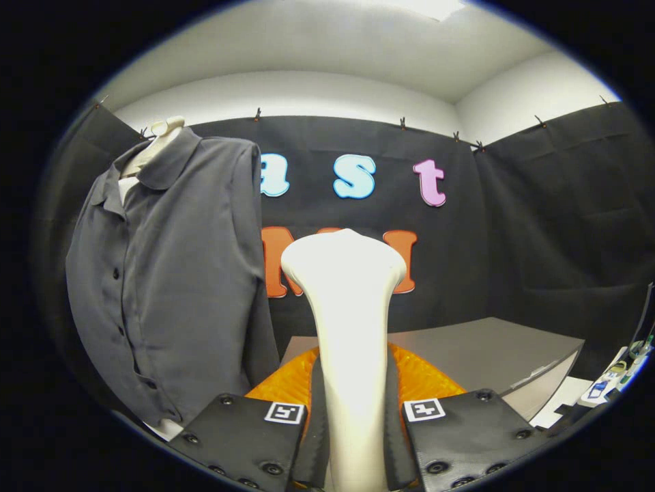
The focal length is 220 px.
From the lens, the small square black-and-white marker at [285, 413] is about 59 millimeters away.
Seen from the camera, the shirt at [172, 273] lies at a depth of 238 millimeters.
For the grey table at [493, 348] versus the garment steamer at [350, 321], the deeper object is the grey table.
The estimated depth of the spot at [535, 247] from the camera is 758 millimeters.
The estimated depth of the spot at [215, 371] from the camera is 211 millimeters.
The estimated depth of the spot at [389, 361] from the camera is 106 millimeters.
In camera coordinates, the spot at [388, 93] has a depth of 1846 millimeters.
The 3D distance between the grey table at [493, 348] and the shirt at [172, 273] comes to 555 millimeters.
